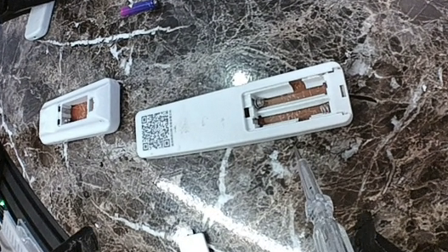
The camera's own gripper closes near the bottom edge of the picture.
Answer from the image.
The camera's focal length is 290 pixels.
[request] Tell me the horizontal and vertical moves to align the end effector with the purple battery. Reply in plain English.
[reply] 6.8 cm to the left and 5.5 cm up, then it's aligned.
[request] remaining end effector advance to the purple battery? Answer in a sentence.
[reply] I'd say 19.8 cm.
